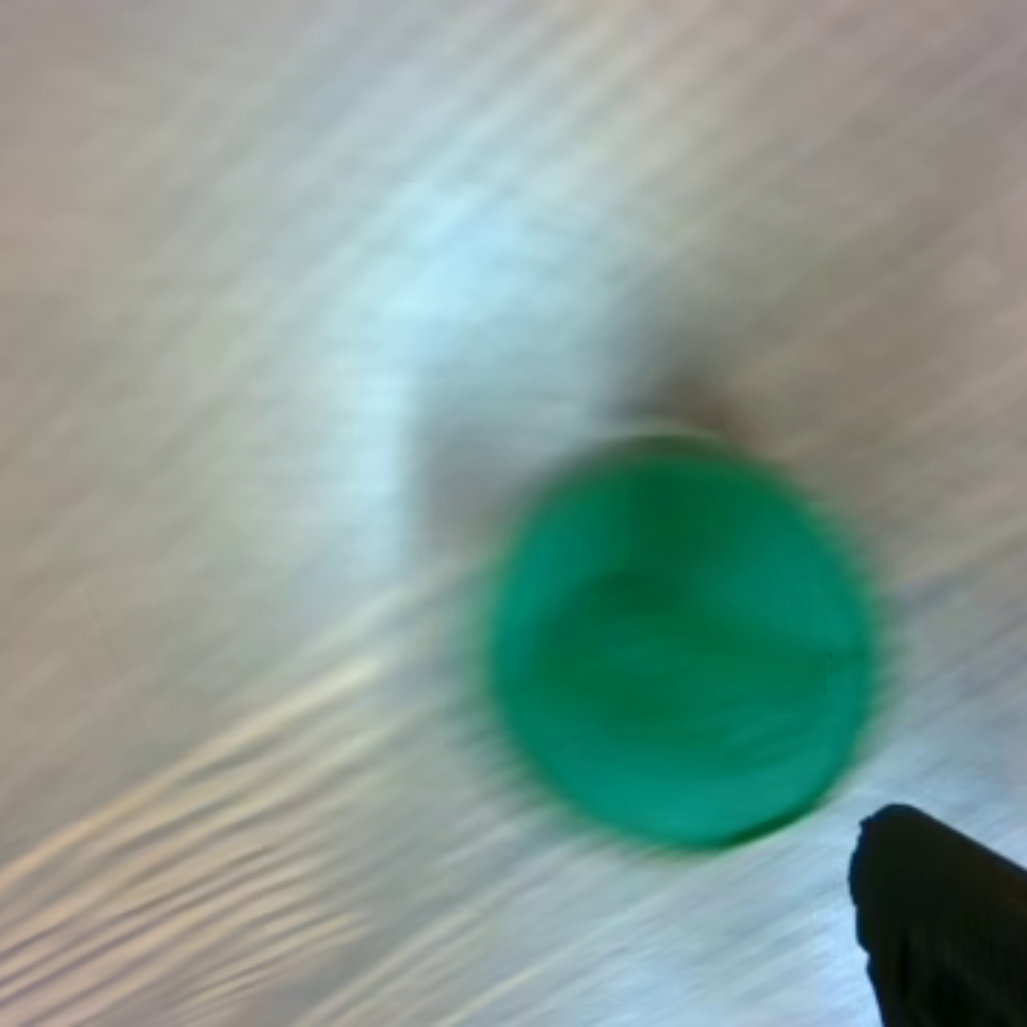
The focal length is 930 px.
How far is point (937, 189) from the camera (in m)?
0.201
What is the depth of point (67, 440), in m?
0.244
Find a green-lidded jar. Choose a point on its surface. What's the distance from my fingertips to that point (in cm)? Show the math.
Where the fingertips would meet: at (434, 849), depth ≈ 9.5 cm
Green-lidded jar: at (683, 651), depth ≈ 15.1 cm
Forward = object depth − fingertip depth = 15.1 − 9.5 = 5.6 cm
Right of the fingertips ≈ 4.0 cm
Down from the fingertips ≈ -1.2 cm
Total distance = √(forward² + right² + down²) = √(5.6² + 4.0² + (-1.2)²) = 7.0 cm
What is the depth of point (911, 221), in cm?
20.3
